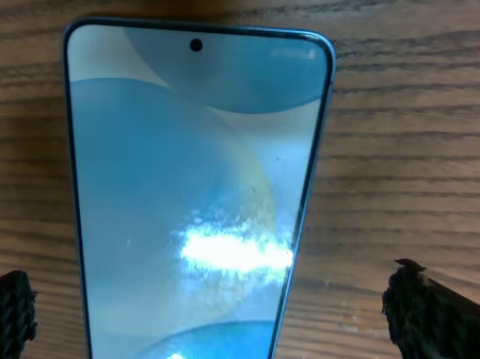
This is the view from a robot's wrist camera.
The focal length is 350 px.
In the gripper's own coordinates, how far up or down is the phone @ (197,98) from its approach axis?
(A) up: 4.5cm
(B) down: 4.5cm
A
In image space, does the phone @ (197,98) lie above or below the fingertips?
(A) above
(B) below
A
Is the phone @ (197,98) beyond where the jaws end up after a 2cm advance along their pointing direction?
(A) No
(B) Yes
B
